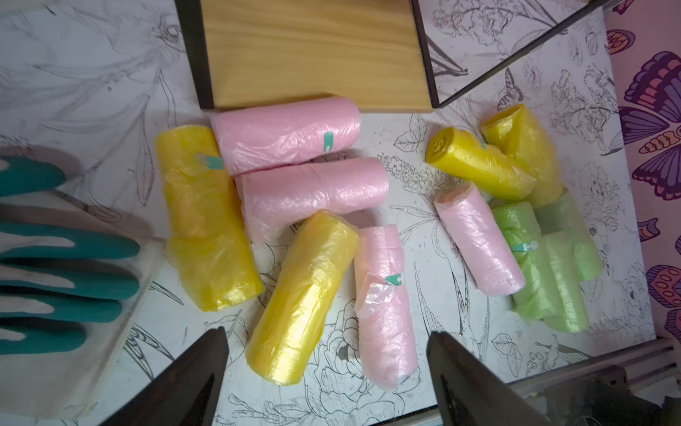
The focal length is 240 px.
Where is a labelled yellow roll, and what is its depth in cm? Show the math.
Location: (474, 162)
Endpoints: (431, 139), (532, 189)
Apparent span = √((532 - 431)² + (189 - 139)²) = 113 px
True span ≈ 15.0 cm
Depth = focal length × true span / apparent span = 240 × 15.0 / 113 = 31.9 cm
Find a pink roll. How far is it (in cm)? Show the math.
Location: (277, 135)
Endpoints: (219, 146), (360, 119)
Apparent span = √((360 - 219)² + (146 - 119)²) = 144 px
True span ≈ 13.7 cm
Depth = focal length × true span / apparent span = 240 × 13.7 / 144 = 22.8 cm
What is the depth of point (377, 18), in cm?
31.3
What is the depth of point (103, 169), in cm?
20.1
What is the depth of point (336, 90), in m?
0.278
